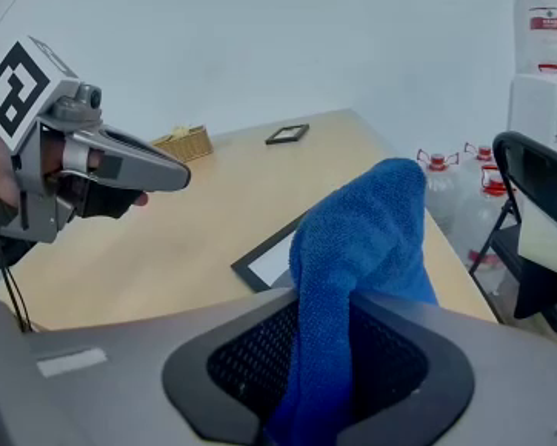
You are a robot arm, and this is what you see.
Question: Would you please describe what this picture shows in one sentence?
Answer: A gripper in the foreground holds a blue cloth above a light wooden table with frames and a small basket on it, while another hand-held gripper is at the left and large clear bottles and a black folding chair are at the right.

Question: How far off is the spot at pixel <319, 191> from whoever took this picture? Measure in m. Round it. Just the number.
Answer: 0.42

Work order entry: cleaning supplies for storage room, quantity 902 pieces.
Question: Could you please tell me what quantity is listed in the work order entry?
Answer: 902 pieces

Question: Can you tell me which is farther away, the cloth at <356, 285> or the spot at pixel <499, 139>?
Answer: spot at pixel <499, 139>

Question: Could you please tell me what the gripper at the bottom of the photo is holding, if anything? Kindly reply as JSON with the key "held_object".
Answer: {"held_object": "blue cloth"}

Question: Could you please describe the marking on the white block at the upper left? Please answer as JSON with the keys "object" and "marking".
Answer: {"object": "white block on the left gripper", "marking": "black and white square-patterned marker"}

